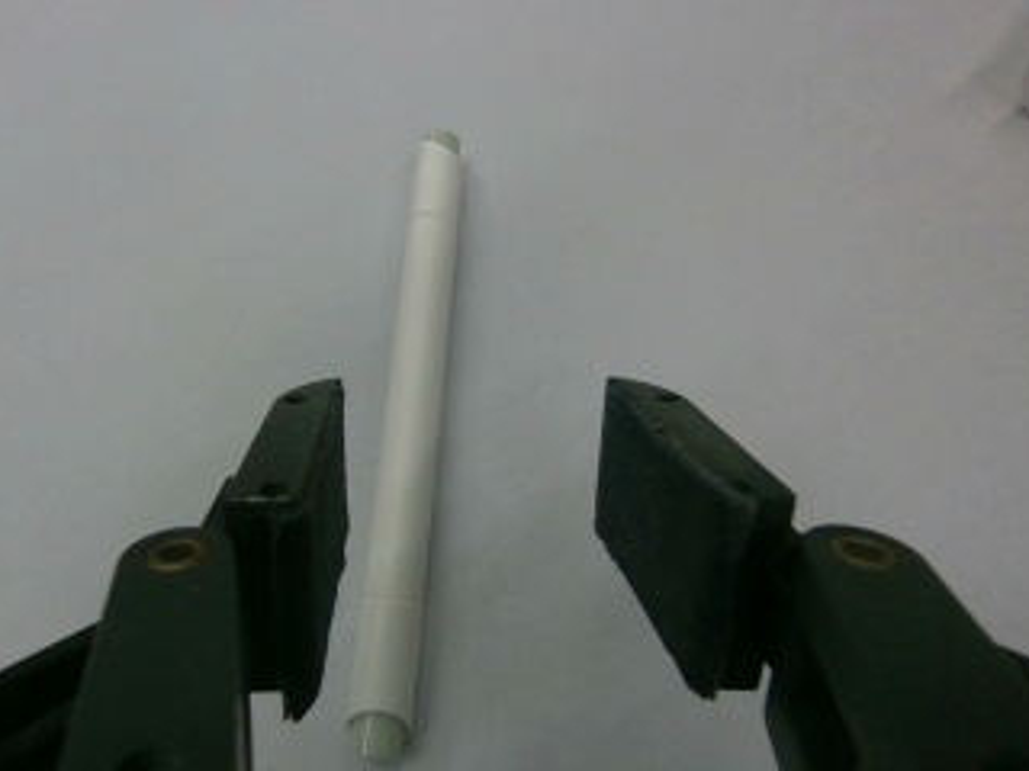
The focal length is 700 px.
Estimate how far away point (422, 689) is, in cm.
14.2
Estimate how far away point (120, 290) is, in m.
0.200
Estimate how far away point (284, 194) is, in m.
0.202
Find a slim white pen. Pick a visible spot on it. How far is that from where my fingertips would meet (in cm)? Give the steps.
Where the fingertips would meet: at (477, 432), depth: about 11.4 cm
Slim white pen: at (406, 477), depth: about 15.2 cm
Ahead = object depth - fingertip depth = 15.2 - 11.4 = 3.8 cm
Right of the fingertips: about -1.2 cm
Down from the fingertips: about 1.2 cm
Straight-line distance = sqrt(ahead^2 + right^2 + down^2) = sqrt(3.8^2 + (-1.2)^2 + 1.2^2) = 4.2 cm
